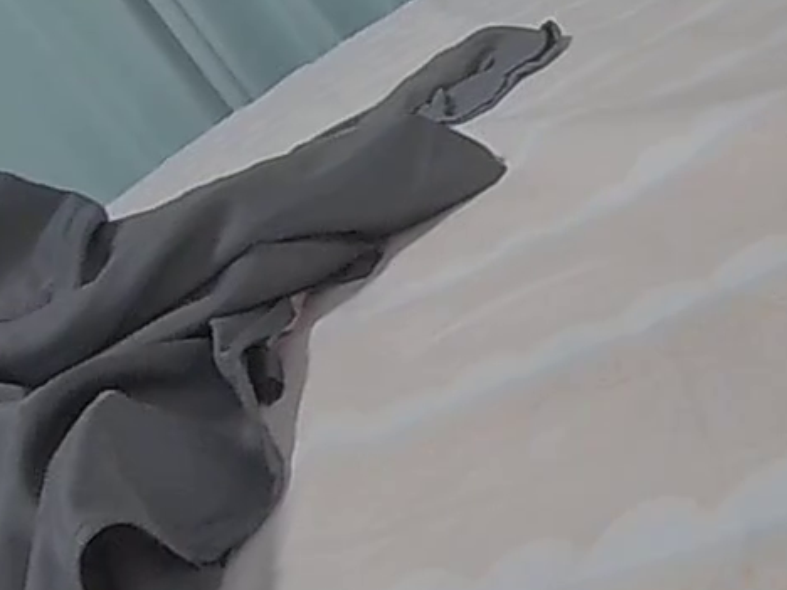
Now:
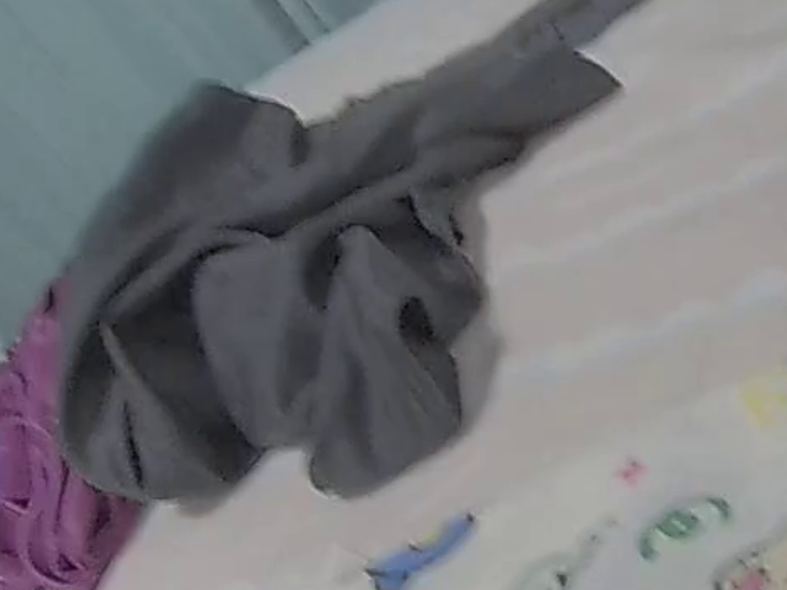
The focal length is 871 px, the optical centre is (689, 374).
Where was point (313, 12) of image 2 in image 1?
[234, 76]
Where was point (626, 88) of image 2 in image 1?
[510, 171]
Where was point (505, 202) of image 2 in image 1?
[336, 334]
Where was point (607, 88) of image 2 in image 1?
[489, 172]
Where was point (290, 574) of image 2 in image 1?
out of view
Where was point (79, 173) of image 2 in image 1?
hidden
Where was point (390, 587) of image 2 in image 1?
out of view
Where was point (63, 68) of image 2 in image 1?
out of view
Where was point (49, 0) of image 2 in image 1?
out of view
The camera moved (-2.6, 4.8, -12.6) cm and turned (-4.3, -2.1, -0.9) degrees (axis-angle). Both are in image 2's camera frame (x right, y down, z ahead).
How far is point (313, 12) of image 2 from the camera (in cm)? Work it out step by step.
Same point in image 1: (234, 76)
Lens distortion: too large to triangulate
Depth by eye ≈ 155.1 cm
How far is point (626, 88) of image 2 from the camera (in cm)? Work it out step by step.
Same point in image 1: (510, 171)
Lens distortion: too large to triangulate
Depth by eye ≈ 48.1 cm
